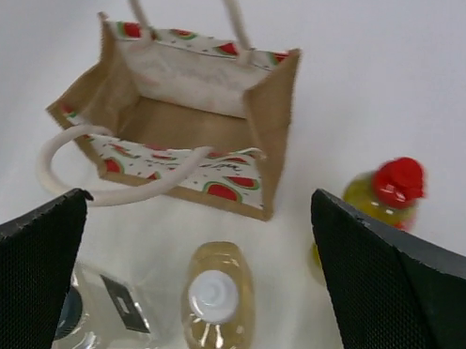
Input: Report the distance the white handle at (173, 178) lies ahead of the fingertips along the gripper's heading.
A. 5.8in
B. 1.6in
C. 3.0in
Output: C
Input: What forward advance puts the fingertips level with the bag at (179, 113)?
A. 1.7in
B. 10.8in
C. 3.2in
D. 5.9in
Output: B
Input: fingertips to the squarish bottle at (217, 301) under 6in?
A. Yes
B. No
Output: A
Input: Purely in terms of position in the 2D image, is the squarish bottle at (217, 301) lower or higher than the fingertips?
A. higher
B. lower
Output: B
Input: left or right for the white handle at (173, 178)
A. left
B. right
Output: A
